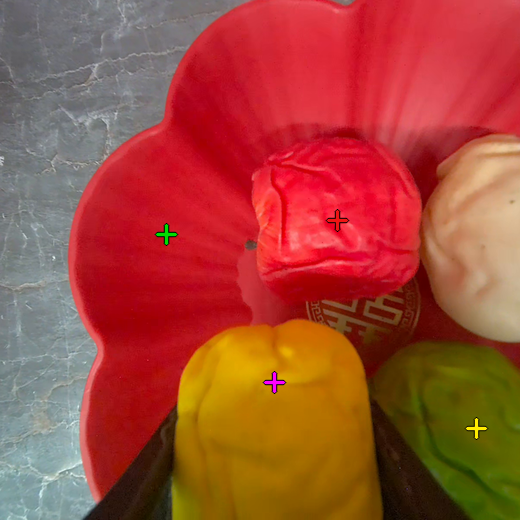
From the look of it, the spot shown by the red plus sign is 0.098m from the camera.
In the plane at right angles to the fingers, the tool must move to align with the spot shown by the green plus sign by 0.047m left and 0.034m up.
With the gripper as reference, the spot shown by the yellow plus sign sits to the right.
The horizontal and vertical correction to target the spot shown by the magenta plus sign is 0.002m right and 0.028m up.
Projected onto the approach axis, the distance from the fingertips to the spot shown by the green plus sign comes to 0.062m.
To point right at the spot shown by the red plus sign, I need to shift 0.023m right and 0.053m up.
